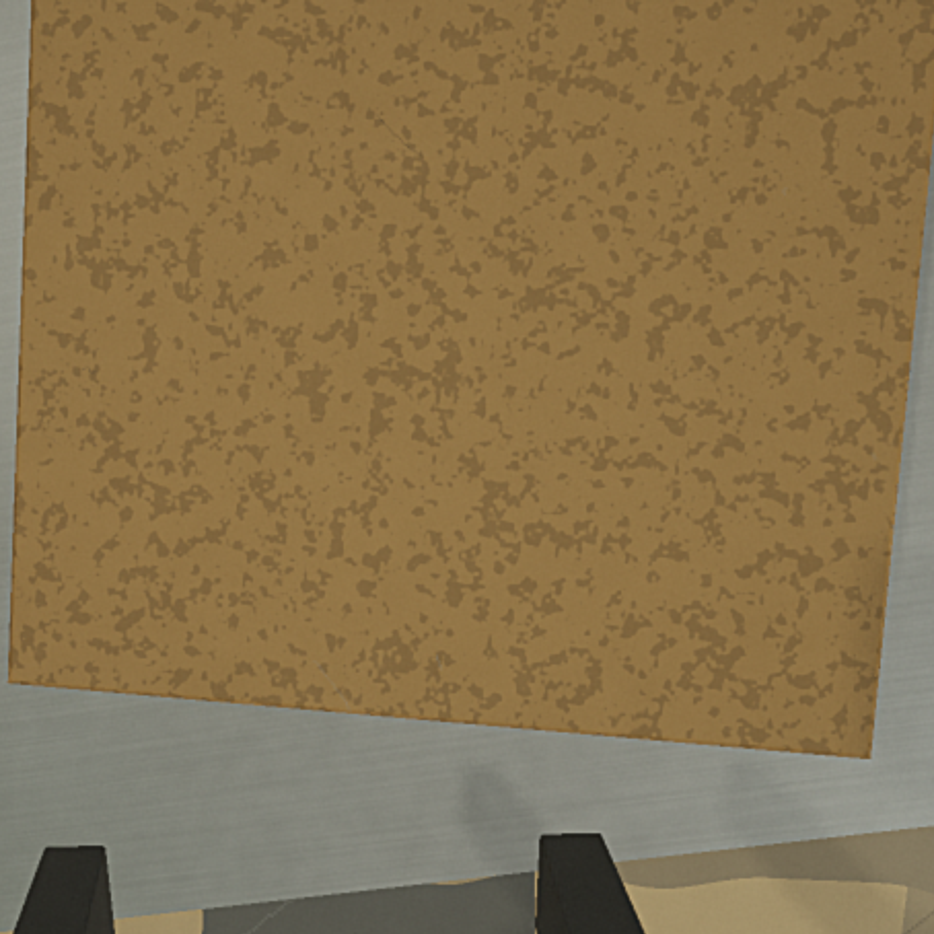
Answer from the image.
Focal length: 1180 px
[request] How far apart sideways are the gripper tips and the box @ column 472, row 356, and in what direction (m)? Return JSON. Use signs: + is right.
[reply] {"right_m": 0.025}
[request] Please say distance from gripper finger tip until point column 383, row 768. Give it in m. Return JSON.
[reply] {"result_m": 0.131}
[request] Which way to point column 854, row 581 from the tool tip, left or right? Return JSON.
[reply] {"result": "right"}
